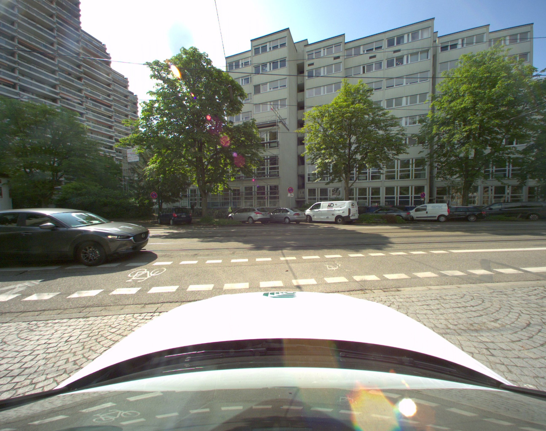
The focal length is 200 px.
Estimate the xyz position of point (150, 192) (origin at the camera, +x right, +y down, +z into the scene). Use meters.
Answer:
(-12.92, -2.22, 20.91)

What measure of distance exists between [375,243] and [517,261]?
363 centimetres

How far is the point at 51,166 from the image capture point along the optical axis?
16.3m

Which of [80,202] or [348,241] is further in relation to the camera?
[80,202]

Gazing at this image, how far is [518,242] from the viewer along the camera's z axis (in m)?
7.93

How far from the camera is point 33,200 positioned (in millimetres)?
21411

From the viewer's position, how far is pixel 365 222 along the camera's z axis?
1783 centimetres

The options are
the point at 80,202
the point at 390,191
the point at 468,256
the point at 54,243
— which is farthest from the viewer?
the point at 390,191

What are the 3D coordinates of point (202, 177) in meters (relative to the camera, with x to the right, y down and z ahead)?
(-6.69, -3.34, 18.54)

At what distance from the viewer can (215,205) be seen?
89.7 ft

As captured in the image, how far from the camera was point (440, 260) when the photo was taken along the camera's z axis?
18.5ft

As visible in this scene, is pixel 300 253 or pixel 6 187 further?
pixel 6 187

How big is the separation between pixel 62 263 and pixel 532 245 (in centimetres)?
1520

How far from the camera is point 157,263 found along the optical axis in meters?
5.78

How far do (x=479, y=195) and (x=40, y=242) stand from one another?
42.4 meters

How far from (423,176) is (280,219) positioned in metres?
22.6

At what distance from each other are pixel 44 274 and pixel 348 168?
1991cm

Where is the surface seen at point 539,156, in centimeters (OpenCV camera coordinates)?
(879, -191, 683)

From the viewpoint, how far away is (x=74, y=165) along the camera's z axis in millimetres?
16357

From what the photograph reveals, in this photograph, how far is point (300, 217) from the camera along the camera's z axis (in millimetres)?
17546

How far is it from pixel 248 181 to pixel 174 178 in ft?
29.0

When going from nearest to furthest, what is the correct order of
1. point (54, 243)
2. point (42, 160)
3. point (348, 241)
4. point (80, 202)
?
point (54, 243) → point (348, 241) → point (42, 160) → point (80, 202)
